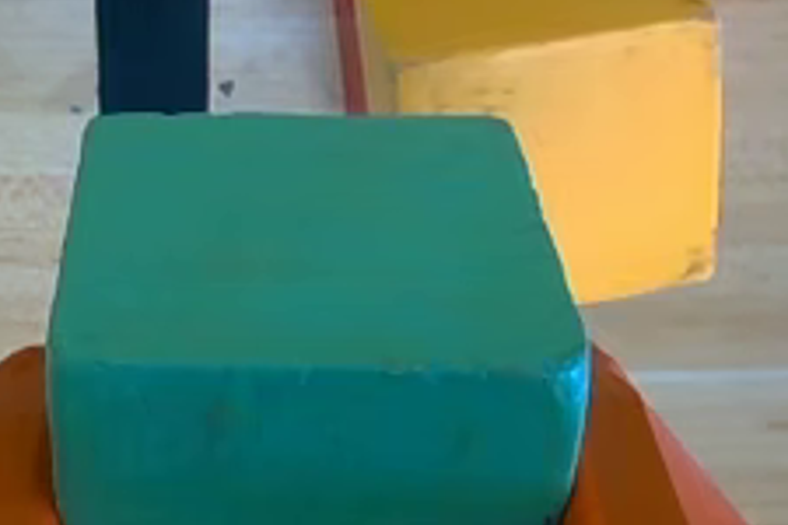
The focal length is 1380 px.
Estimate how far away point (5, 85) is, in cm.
24.9
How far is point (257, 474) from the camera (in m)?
0.111
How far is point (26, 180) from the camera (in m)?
0.260
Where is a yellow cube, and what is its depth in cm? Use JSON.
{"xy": [551, 103], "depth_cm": 16.9}
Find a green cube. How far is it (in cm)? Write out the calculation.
Pixel: (299, 407)
Endpoints: (50, 420), (583, 420)
Size in pixels = 583 - 50 = 533 px
Physical size: about 4.2 cm
Distance = focal length * physical size / size in pixels = 1380 * 4.2 / 533 = 10.9 cm
